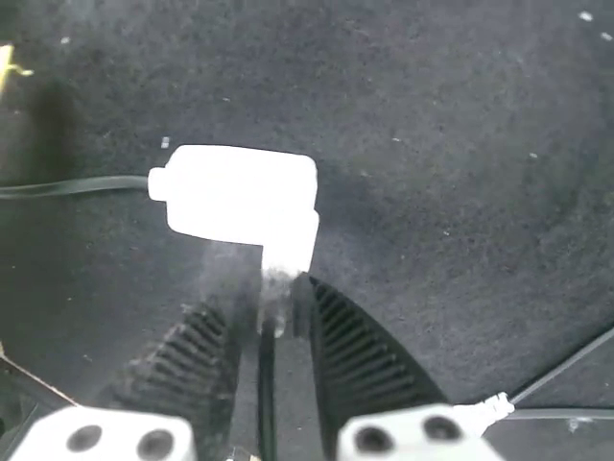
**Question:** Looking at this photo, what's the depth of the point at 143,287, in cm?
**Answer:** ~18.9 cm.

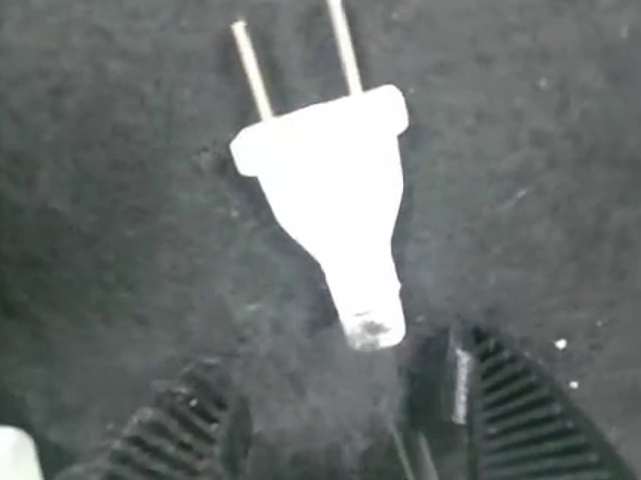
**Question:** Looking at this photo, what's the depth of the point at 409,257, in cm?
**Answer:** ~10.7 cm.

